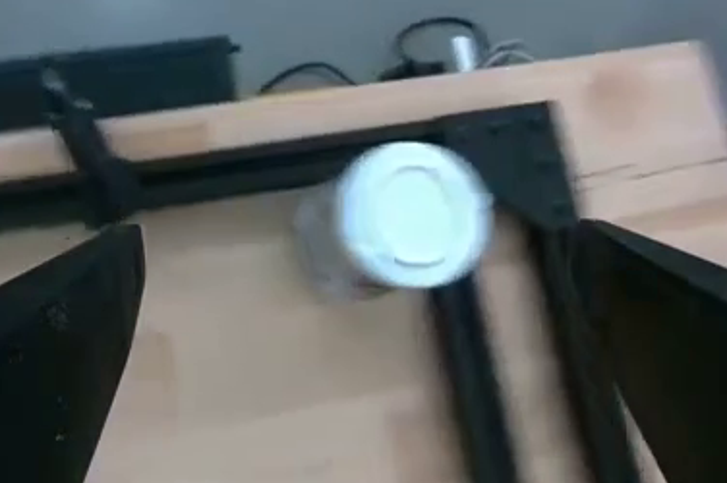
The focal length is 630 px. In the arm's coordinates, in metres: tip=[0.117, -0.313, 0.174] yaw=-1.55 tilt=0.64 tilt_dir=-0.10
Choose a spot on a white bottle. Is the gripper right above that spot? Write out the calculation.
White bottle: pixel (412, 215)
Going straight down, the gripper lands at: (301, 303)
Offset right in the image ≈ 0.026 m
Offset up in the image ≈ 0.021 m
Image right, in the arm's axes = (cos(yaw), sin(yaw)) = (cos(-1.55), sin(-1.55)) = (0.021, -1.000)
Image up, in the arm's axes = (-sin(yaw), cos(yaw)) = (1.000, 0.021)
Move = offset right × image right + offset up × image up = 0.026 × (0.021, -1.000) + 0.021 × (1.000, 0.021) = (0.022, -0.026) m
New position = tip + move = (0.117, -0.313) + (0.022, -0.026) = (0.139, -0.339) m
Length of the move = √(0.022² + (-0.026)²) = 0.034 m
Lined up (within 0.02 m)? 0.034 ≥ 0.02, so no
